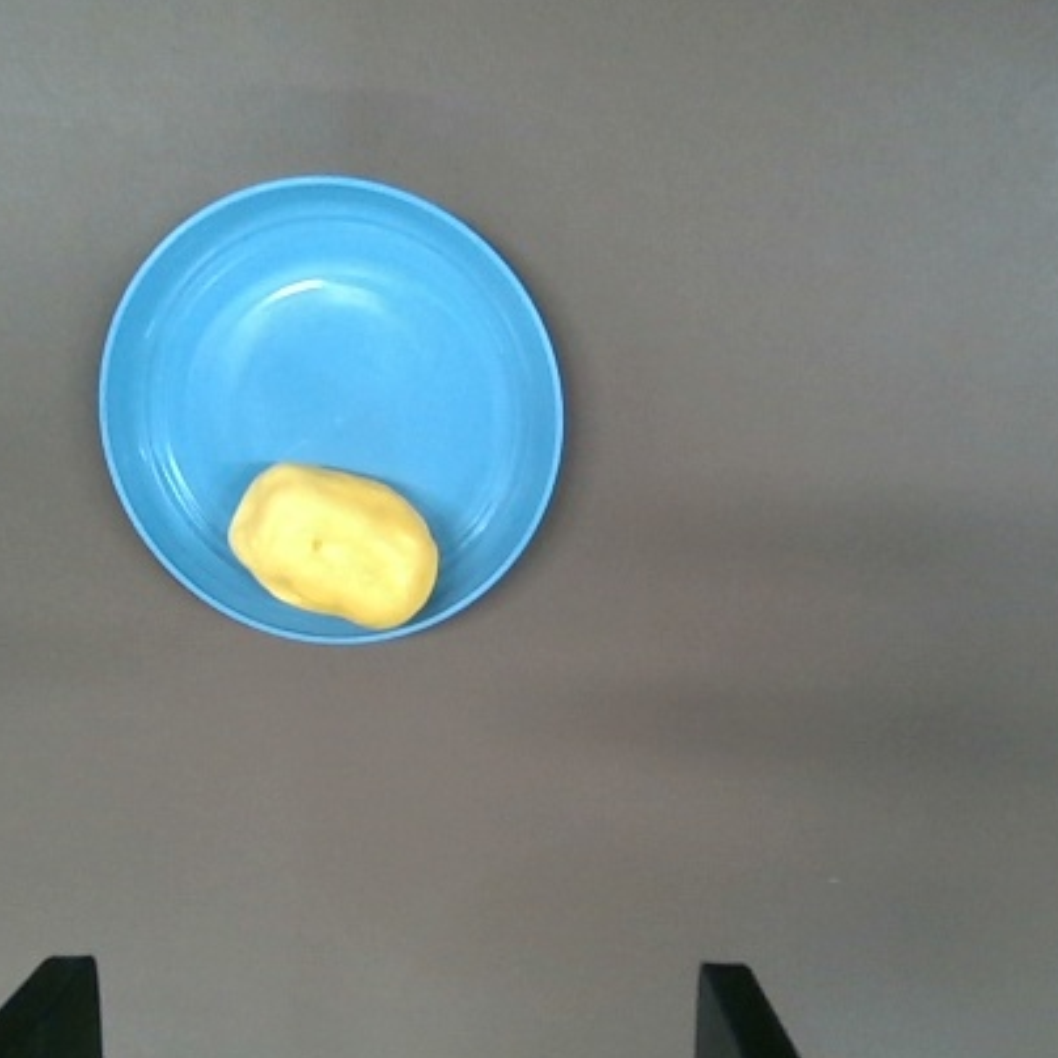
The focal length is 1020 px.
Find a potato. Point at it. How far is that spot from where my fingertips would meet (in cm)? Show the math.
Where the fingertips would meet: pixel (408, 983), depth ≈ 16.4 cm
Potato: pixel (331, 543), depth ≈ 41.9 cm
Forward = object depth − fingertip depth = 41.9 − 16.4 = 25.5 cm
Right of the fingertips ≈ -4.9 cm
Down from the fingertips ≈ -8.9 cm
Distance = √(forward² + right² + down²) = √(25.5² + (-4.9)² + (-8.9)²) = 27.4 cm
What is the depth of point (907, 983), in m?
0.541
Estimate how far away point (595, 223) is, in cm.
42.8
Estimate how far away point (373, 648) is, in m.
0.491
